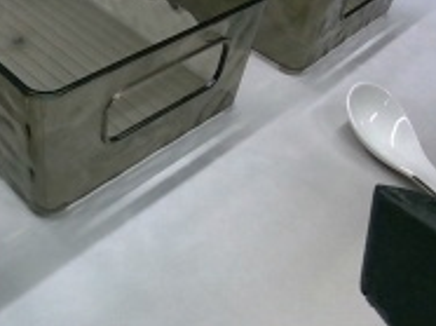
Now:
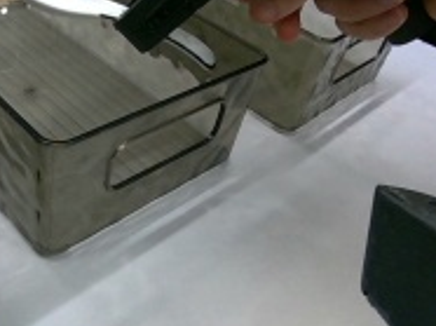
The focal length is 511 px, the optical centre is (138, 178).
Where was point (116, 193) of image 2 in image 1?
[114, 146]
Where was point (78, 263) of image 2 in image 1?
[78, 222]
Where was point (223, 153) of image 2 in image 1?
[228, 98]
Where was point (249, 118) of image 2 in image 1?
[254, 60]
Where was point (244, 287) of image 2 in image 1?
[254, 239]
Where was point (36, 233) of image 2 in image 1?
[31, 192]
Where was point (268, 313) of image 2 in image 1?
[280, 265]
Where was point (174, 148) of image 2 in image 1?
[175, 96]
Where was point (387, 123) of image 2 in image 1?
[401, 58]
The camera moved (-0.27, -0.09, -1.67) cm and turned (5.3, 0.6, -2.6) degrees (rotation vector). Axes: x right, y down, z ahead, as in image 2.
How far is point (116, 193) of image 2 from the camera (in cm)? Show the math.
In image 1: (114, 146)
Lens distortion: small
Corrected for the turn = (114, 146) rotated by (-5.3, -0.6, 2.6) degrees = (109, 192)
Disparity in x = 109 - 116 = -7 px, too small to triangulate
Estimated depth: about 26.2 cm
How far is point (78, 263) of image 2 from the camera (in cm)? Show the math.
In image 1: (78, 222)
Lens distortion: small
Corrected for the turn = (78, 222) rotated by (-5.3, -0.6, 2.6) degrees = (69, 267)
Disparity in x = 69 - 78 = -9 px, too small to triangulate
Estimated depth: about 26.0 cm
